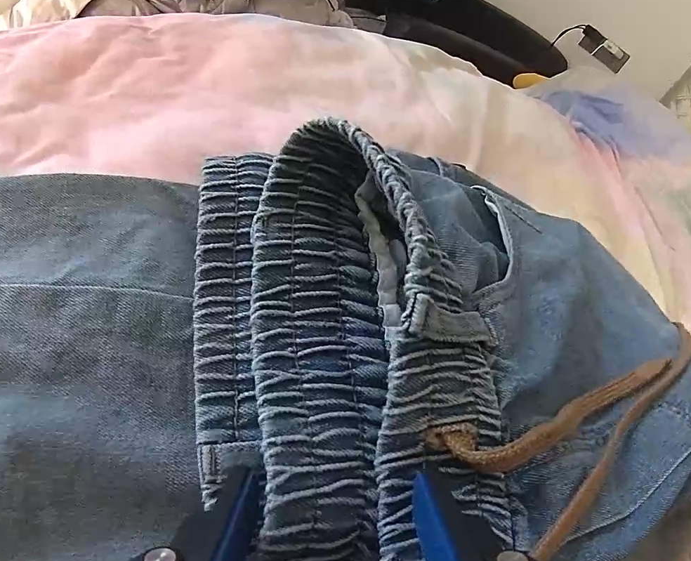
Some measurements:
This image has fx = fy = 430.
[request] Check the photo: how much farther is the spot at (225, 46) than the spot at (387, 261) in mm? Reply in plain English.
[reply] 170 mm.
[request] Depth reading at the spot at (189, 434) in mm? Reply in plain English.
[reply] Approximately 124 mm.
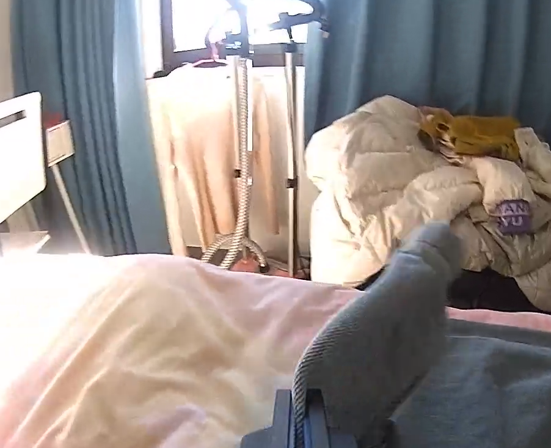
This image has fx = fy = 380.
[request] Check the photo: how much farther is the spot at (126, 181) than the spot at (230, 175) in mm? Reply in plain English.
[reply] 232 mm.
[request] Depth reading at the spot at (379, 139) in mm? Reply in plain English.
[reply] Approximately 953 mm.
